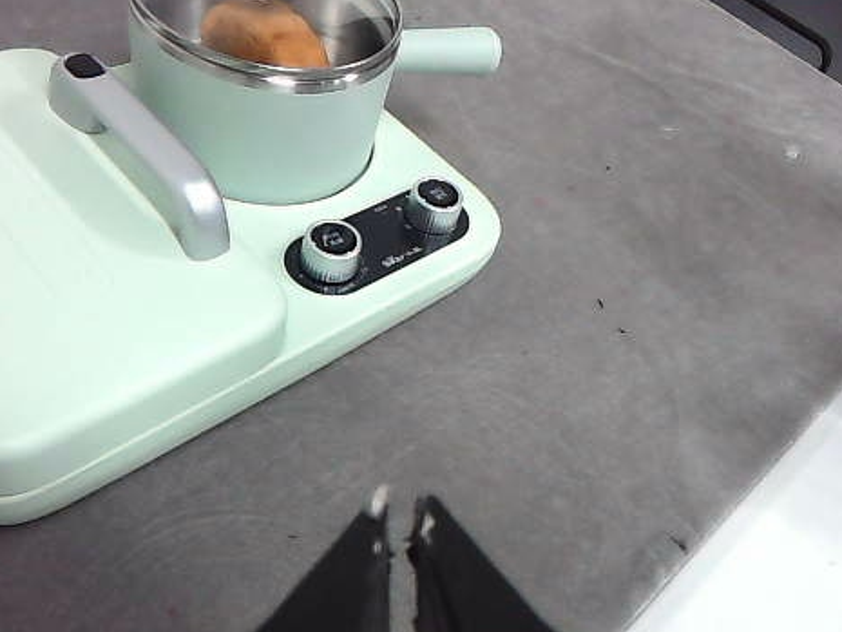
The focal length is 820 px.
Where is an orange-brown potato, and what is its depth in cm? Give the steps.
Pixel: (258, 29)
Edges: (201, 31), (314, 31)
Size in pixels = 314 - 201 = 113 px
Actual size: about 6.9 cm
Distance from the camera = focal length * actual size / size in pixels = 820 * 6.9 / 113 = 50.1 cm
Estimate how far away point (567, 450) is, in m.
0.498
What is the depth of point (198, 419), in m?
0.404
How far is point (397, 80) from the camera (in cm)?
71.4
